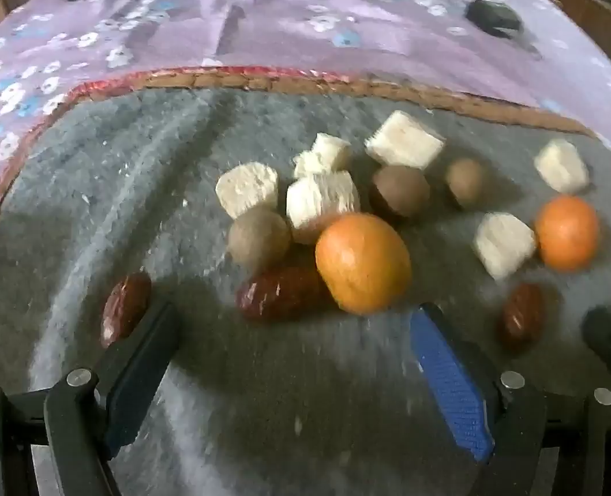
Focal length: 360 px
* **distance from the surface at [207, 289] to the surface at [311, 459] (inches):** 2.7
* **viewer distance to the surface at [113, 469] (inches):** 3.4
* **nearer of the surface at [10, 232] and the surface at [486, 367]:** surface at [486, 367]
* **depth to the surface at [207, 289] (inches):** 4.9
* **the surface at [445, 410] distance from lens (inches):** 3.3
